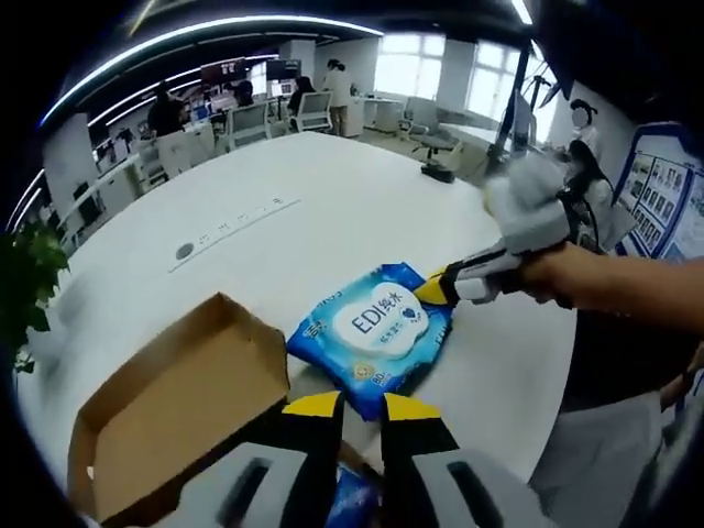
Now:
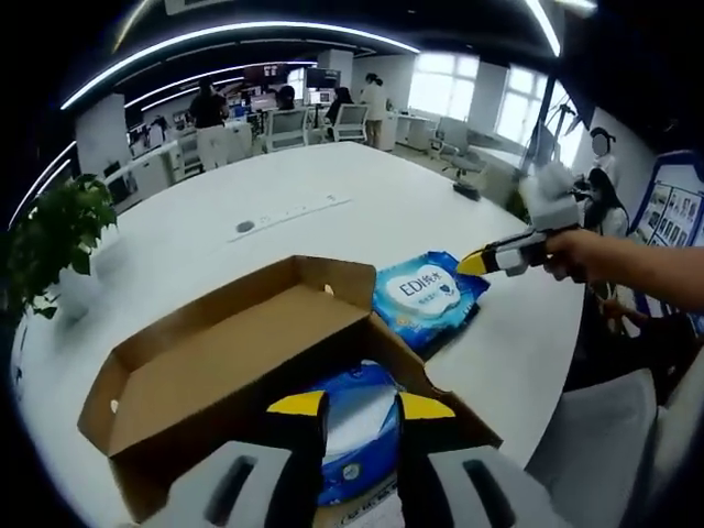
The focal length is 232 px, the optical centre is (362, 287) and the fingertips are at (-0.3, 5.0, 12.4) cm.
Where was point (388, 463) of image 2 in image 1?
out of view
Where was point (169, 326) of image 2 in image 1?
[117, 385]
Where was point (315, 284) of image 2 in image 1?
[245, 330]
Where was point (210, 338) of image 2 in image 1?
[155, 395]
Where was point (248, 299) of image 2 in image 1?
[181, 349]
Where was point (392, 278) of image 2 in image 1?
[340, 310]
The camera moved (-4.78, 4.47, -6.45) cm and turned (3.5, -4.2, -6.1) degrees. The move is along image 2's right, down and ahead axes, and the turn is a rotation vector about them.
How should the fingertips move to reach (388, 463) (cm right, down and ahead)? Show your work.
Same point in image 1: out of view, so can't triangulate
Estimated depth ≈ 14.5 cm
Right of the camera ≈ 2.1 cm
Down from the camera ≈ 14.0 cm
From the fingertips = (right, down, depth) − fingertips = (2.1, 14.0, 14.5) − (-0.3, 5.0, 12.4) = (2.4, 9.0, 2.1) cm
Is that point where the fingertips would close? no
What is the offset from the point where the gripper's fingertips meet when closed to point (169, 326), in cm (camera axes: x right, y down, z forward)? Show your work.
Same point in image 1: (117, 385)
Lens distortion: too large to triangulate
Estimated depth ≈ 20.6 cm
Right of the camera ≈ -23.4 cm
Down from the camera ≈ 4.7 cm
From the fingertips = (right, down, depth) − fingertips = (-23.4, 4.7, 20.6) − (-0.3, 5.0, 12.4) = (-23.1, -0.3, 8.2) cm
Is that point where the fingertips would close? no
